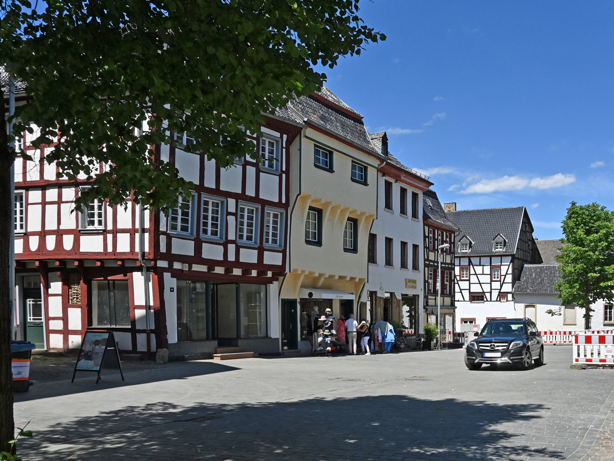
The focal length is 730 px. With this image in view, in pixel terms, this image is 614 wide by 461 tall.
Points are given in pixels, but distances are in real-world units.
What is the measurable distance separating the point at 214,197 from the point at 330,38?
16.8 meters

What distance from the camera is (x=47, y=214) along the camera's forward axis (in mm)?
24244

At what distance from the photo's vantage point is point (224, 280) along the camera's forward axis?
1049 inches

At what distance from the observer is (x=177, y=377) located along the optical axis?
58.7 feet

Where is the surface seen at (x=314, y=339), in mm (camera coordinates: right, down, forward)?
(308, 4534, 30296)

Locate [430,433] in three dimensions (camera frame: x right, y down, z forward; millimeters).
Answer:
(1619, 2664, 9578)

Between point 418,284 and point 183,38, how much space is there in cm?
3775

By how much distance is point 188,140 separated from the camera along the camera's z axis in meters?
24.7

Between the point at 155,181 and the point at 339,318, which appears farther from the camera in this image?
the point at 339,318

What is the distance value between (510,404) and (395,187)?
2913cm

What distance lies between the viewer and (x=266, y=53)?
355 inches

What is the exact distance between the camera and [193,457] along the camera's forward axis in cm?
809

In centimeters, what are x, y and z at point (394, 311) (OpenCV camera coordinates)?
(497, 462, 4154)

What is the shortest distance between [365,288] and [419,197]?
10650 millimetres

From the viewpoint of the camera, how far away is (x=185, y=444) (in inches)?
350

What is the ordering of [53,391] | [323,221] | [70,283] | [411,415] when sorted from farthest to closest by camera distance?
[323,221]
[70,283]
[53,391]
[411,415]

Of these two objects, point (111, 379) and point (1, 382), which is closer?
point (1, 382)

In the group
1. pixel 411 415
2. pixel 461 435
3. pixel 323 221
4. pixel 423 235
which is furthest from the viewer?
pixel 423 235

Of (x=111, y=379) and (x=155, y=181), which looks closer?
(x=155, y=181)

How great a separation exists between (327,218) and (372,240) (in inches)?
265

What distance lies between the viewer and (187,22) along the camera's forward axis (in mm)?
8819

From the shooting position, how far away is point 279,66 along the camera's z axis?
8806 mm

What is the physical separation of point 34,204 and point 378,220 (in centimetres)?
1955
